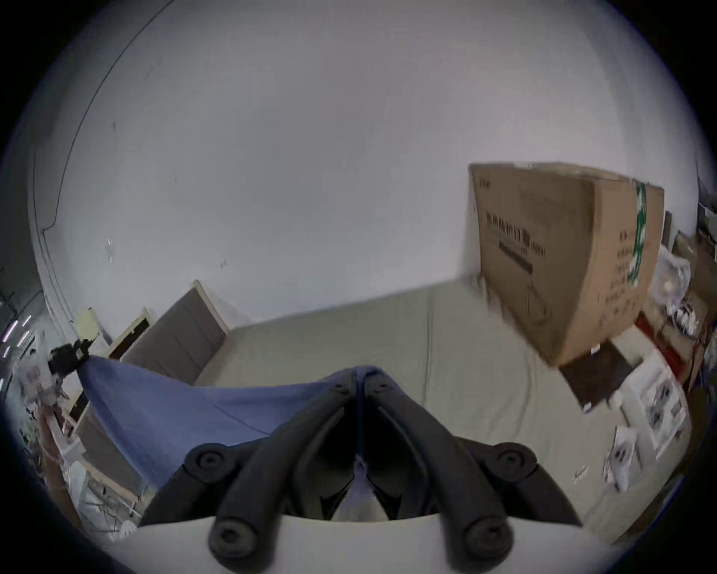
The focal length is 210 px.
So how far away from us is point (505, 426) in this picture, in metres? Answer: around 0.350 metres
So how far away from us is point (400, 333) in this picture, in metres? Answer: around 0.754 metres
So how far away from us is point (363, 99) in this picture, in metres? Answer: around 0.601 metres
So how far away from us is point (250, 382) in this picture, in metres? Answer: around 0.734 metres
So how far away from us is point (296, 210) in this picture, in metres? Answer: around 0.843 metres
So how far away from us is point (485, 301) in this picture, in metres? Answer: around 0.741 metres
